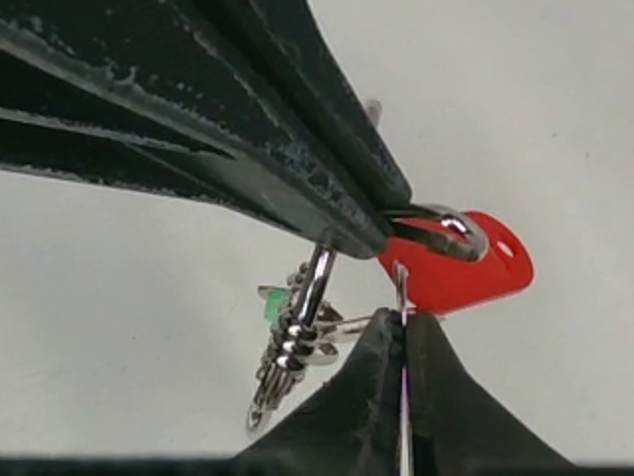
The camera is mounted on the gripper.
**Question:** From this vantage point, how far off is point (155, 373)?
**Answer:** 44.7 centimetres

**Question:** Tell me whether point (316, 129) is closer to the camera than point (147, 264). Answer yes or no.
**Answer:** Yes

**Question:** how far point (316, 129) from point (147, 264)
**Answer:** 36.3 centimetres

